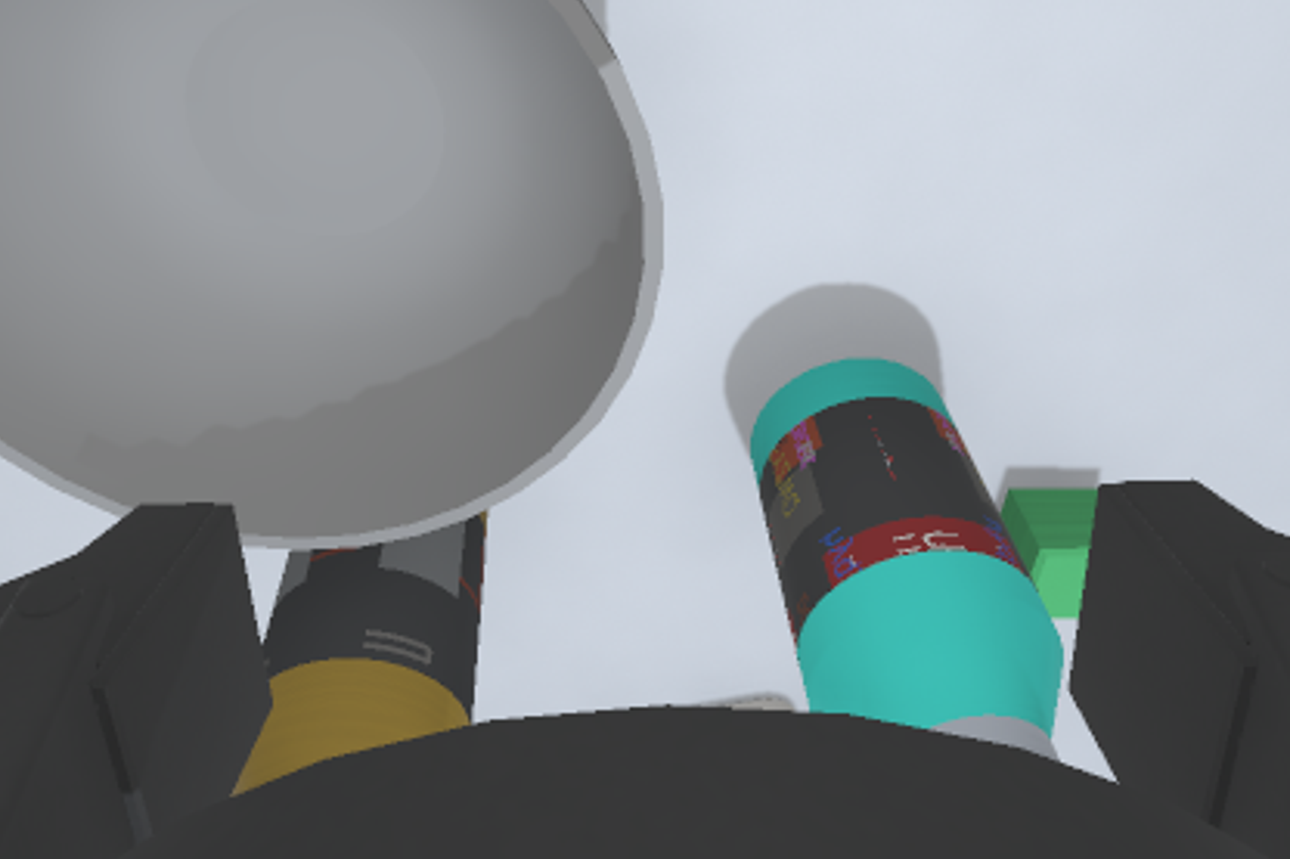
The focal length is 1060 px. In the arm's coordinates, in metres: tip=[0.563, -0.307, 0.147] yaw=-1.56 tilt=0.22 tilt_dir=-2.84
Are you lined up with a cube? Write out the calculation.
Cube: at (1052, 541)
Going straight down, the gripper lands at: (619, 188)
Gap right in the picture ~ 0.099 m
Gap up in the picture ~ -0.106 m
Picture right, in the arm's axes = (cos(yaw), sin(yaw)) = (cos(-1.56), sin(-1.56)) = (0.011, -1.000)
Picture up, in the arm's axes = (-sin(yaw), cos(yaw)) = (1.000, 0.011)
Move = gap right * picture right + gap up * picture up = 0.099 * (0.011, -1.000) + (-0.106) * (1.000, 0.011) = (-0.105, -0.100) m
Goal = tip + move = (0.563, -0.307) + (-0.105, -0.100) = (0.458, -0.407) m
Length of the move = sqrt((-0.105)**2 + (-0.100)**2) = 0.145 m
Lined up (within 0.02 m)? 0.145 >= 0.02, so no
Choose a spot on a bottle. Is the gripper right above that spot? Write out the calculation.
Bottle: at (900, 562)
Going straight down, the gripper lands at: (619, 188)
Gap right in the picture ~ 0.047 m
Gap up in the picture ~ -0.066 m
Picture right, in the arm's axes = (cos(yaw), sin(yaw)) = (cos(-1.56), sin(-1.56)) = (0.011, -1.000)
Picture up, in the arm's axes = (-sin(yaw), cos(yaw)) = (1.000, 0.011)
Move = gap right * picture right + gap up * picture up = 0.047 * (0.011, -1.000) + (-0.066) * (1.000, 0.011) = (-0.065, -0.048) m
Goal = tip + move = (0.563, -0.307) + (-0.065, -0.048) = (0.498, -0.355) m
Length of the move = sqrt((-0.065)**2 + (-0.048)**2) = 0.081 m
Lined up (within 0.02 m)? 0.081 >= 0.02, so no
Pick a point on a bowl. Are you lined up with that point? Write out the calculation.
Bowl: at (227, 165)
Going straight down, the gripper lands at: (619, 188)
Gap right in the picture ~ -0.074 m
Gap up in the picture ~ -0.007 m (measured in the arm's xy plane; from this camera angle, the point appears above the landing spot)
Picture right, in the arm's axes = (cos(yaw), sin(yaw)) = (cos(-1.56), sin(-1.56)) = (0.011, -1.000)
Picture up, in the arm's axes = (-sin(yaw), cos(yaw)) = (1.000, 0.011)
Move = gap right * picture right + gap up * picture up = -0.074 * (0.011, -1.000) + (-0.007) * (1.000, 0.011) = (-0.008, 0.074) m
Goal = tip + move = (0.563, -0.307) + (-0.008, 0.074) = (0.555, -0.233) m
Length of the move = sqrt((-0.008)**2 + 0.074**2) = 0.074 m
Lined up (within 0.02 m)? 0.074 >= 0.02, so no
